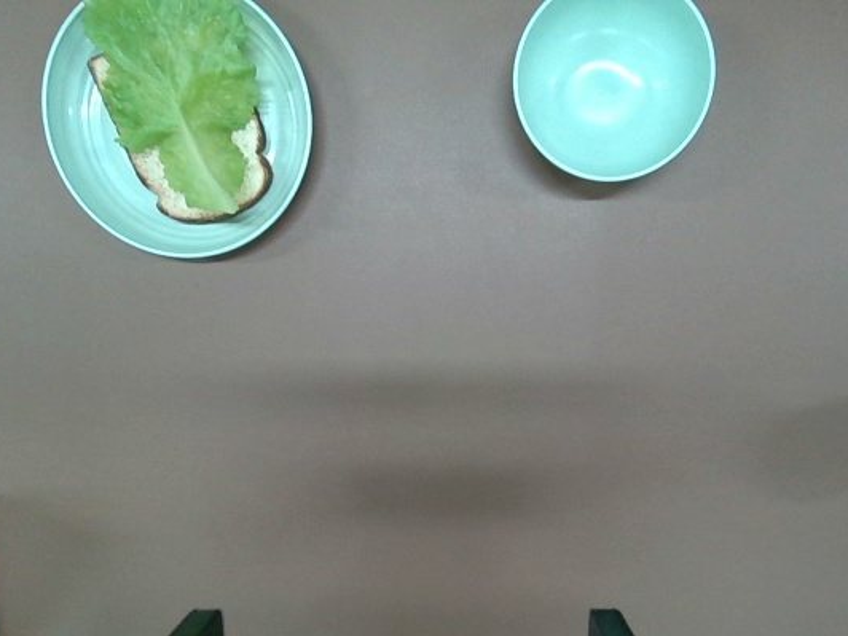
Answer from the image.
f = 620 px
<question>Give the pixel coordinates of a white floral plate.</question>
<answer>Not visible.</answer>
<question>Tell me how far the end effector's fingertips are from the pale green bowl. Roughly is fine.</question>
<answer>Approx. 0.42 m.</answer>
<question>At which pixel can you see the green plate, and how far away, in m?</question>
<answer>[279, 80], 0.46 m</answer>
